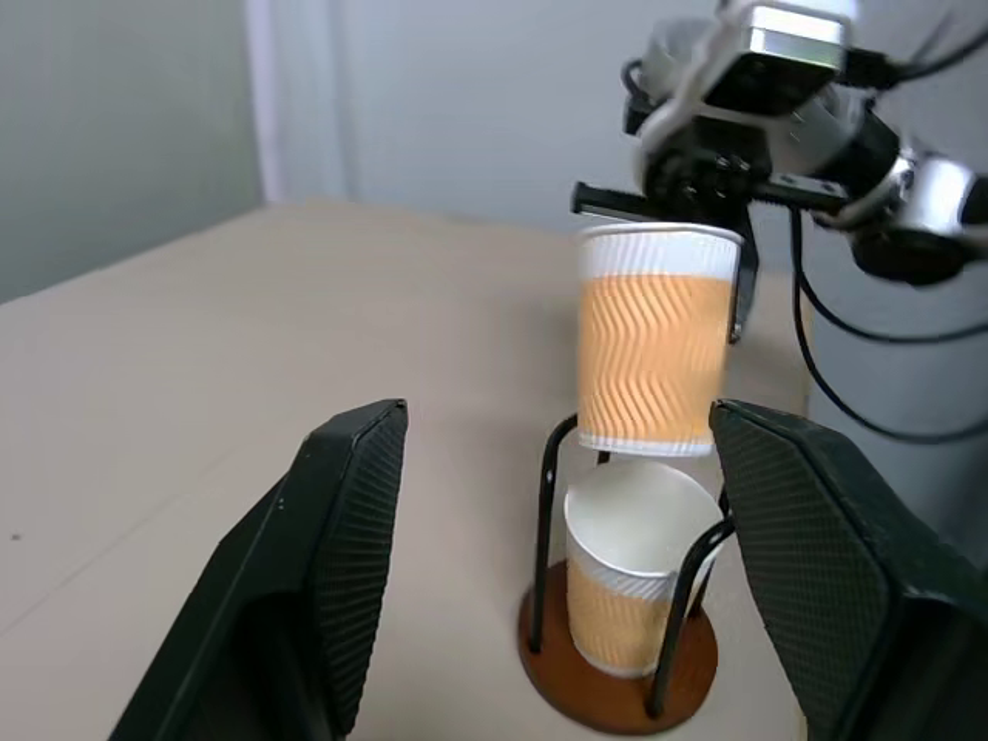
Query: Which half, top or bottom, does the cup occupy after the frame is given a three-quarter turn clockwise?
Result: top
Query: After a quarter turn to the right, which edge would the cup be closer to, the top or bottom?
Result: bottom
